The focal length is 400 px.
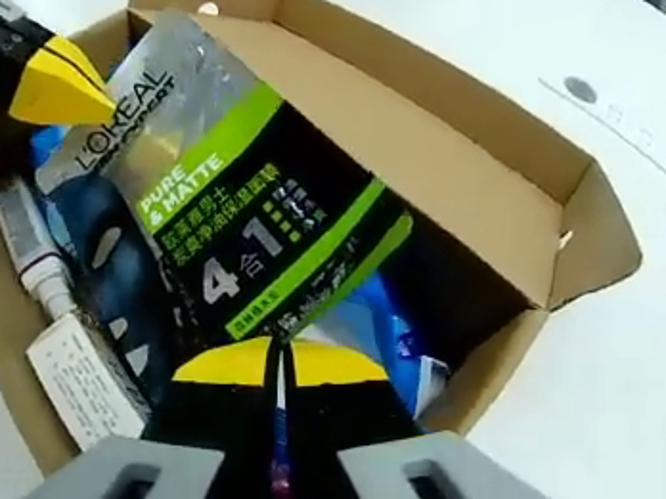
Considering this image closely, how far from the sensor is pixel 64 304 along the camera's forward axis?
174 millimetres

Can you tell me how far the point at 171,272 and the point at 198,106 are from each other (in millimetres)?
69

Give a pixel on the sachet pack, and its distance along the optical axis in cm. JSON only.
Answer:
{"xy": [232, 213], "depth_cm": 14.1}

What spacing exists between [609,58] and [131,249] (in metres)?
0.548

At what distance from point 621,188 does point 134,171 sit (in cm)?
34.9

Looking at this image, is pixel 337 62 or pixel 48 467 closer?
pixel 48 467

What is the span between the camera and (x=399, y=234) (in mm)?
134

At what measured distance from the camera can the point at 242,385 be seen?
8.7 cm

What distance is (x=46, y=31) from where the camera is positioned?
13.3 centimetres

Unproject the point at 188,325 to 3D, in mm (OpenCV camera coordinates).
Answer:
(-52, 30, 142)

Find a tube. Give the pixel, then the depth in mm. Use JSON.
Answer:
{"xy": [27, 251], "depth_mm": 180}

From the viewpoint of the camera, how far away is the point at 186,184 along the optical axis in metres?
0.146

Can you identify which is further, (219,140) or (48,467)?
(219,140)

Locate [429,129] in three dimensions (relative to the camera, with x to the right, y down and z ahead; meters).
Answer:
(0.064, -0.076, 0.249)

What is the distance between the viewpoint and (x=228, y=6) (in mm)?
276

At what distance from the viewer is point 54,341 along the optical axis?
0.422 ft

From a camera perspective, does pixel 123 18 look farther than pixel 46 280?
Yes

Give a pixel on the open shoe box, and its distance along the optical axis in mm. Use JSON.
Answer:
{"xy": [508, 213], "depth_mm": 186}

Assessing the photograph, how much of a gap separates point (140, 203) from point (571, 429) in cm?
25.1

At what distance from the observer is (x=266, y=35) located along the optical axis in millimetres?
277
